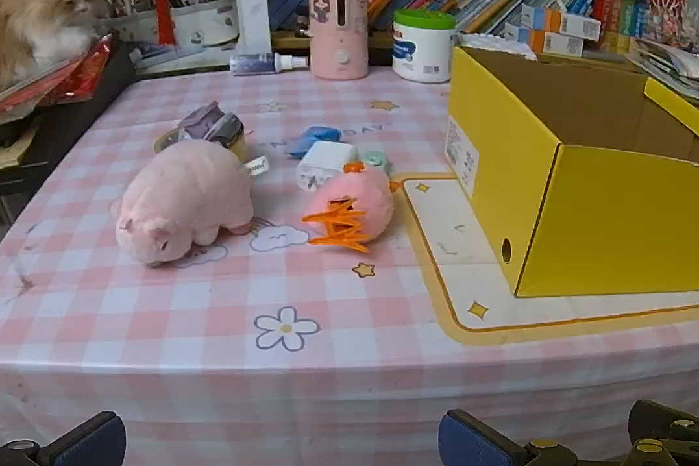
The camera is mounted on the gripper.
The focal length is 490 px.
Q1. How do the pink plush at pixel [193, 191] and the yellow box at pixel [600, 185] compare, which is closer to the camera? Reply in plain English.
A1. Between the pink plush at pixel [193, 191] and the yellow box at pixel [600, 185], the lens is nearest to the yellow box.

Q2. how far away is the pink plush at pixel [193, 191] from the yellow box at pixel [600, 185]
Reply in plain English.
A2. The distance of the yellow box at pixel [600, 185] from the pink plush at pixel [193, 191] is about 25.9 centimeters.

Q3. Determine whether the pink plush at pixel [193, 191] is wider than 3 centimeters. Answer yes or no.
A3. yes

